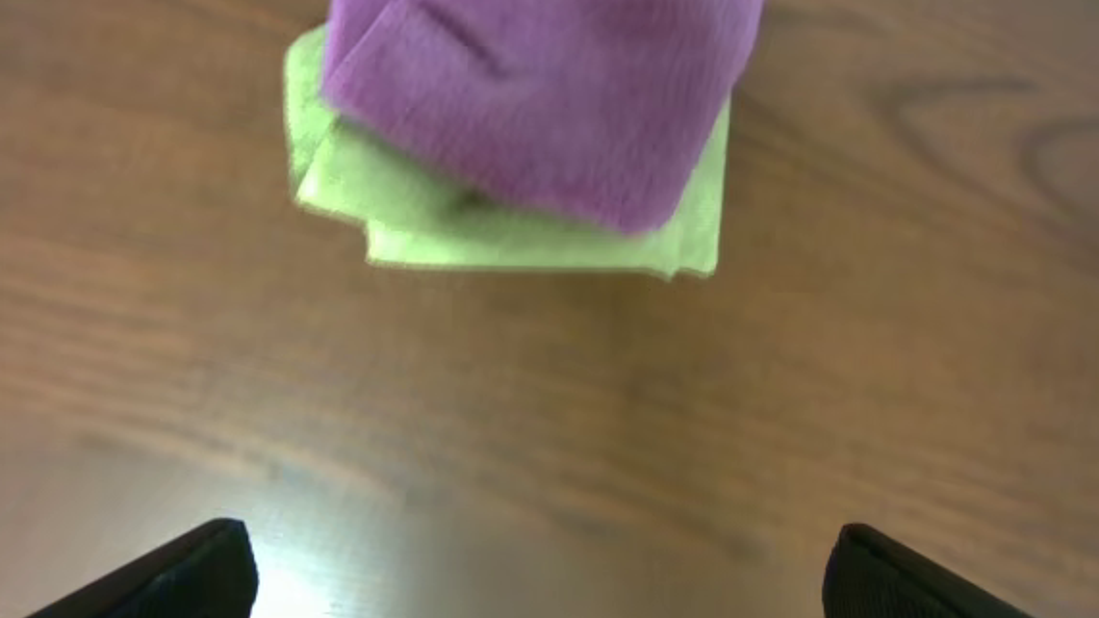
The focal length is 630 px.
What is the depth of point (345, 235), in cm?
28.1
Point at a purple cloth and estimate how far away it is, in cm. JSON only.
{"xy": [543, 87], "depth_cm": 21.9}
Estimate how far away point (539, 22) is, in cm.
21.9
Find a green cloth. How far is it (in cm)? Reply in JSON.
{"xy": [437, 228], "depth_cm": 23.5}
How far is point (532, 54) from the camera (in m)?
0.22
